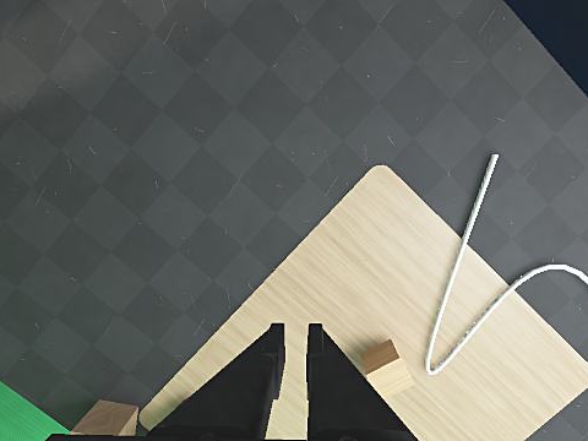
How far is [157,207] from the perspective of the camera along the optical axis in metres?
0.334

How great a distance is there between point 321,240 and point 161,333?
8.46 inches

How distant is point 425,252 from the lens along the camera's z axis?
32.7cm

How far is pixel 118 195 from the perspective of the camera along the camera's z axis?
334 mm

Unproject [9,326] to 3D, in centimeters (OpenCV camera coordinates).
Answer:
(-32.5, 12.2, 36.5)

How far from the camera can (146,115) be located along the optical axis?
31.9 cm

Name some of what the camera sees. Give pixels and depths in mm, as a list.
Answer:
- cube [108,419]: 351 mm
- block [386,369]: 313 mm

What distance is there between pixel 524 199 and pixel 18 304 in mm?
573

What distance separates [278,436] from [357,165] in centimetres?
33.8

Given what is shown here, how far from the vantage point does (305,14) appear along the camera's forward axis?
0.969ft

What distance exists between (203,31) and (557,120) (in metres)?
0.369

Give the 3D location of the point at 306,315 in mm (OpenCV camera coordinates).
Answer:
(16, 108, 346)

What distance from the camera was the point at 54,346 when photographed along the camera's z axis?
36.7 centimetres

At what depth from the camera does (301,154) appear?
1.042ft

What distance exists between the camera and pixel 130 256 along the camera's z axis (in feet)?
1.131

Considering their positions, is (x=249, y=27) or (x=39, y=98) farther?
(x=39, y=98)
